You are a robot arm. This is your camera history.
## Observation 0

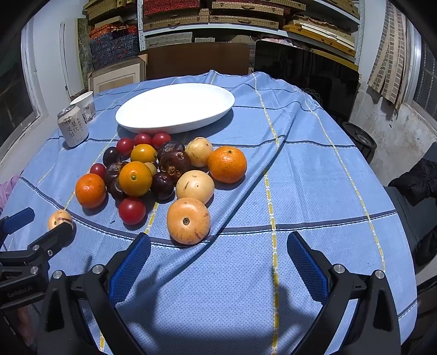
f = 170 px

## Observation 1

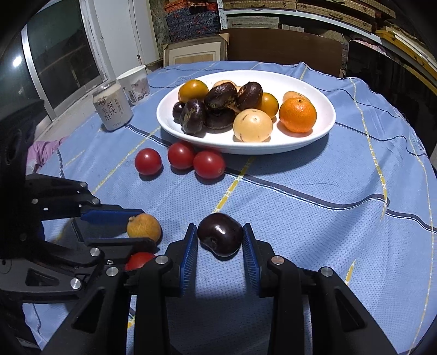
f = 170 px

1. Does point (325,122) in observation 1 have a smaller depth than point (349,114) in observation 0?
Yes
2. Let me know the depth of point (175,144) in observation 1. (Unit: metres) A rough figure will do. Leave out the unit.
0.17
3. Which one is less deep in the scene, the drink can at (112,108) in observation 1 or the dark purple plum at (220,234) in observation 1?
dark purple plum
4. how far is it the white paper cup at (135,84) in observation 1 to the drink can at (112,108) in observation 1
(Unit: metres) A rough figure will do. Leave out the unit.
0.10
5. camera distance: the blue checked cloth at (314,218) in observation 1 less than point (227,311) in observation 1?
No
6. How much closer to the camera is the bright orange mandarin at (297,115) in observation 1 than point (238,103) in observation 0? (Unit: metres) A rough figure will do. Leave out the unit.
0.22
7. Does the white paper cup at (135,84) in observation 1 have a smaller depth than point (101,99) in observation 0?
Yes
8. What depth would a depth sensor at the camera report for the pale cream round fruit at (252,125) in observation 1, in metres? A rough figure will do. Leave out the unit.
0.16
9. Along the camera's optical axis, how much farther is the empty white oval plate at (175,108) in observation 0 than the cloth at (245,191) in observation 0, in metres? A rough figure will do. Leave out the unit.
0.15
